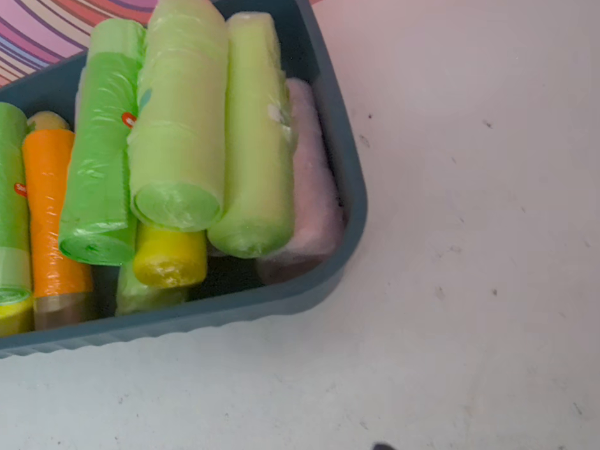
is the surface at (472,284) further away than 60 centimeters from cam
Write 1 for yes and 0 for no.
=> 0
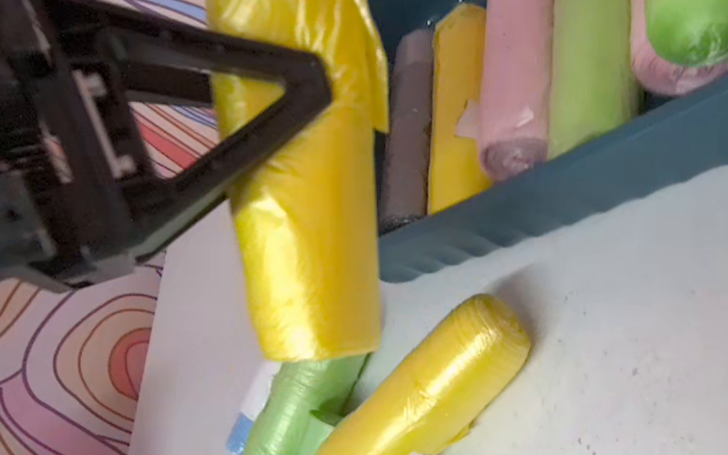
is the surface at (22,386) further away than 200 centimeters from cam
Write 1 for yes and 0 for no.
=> 0
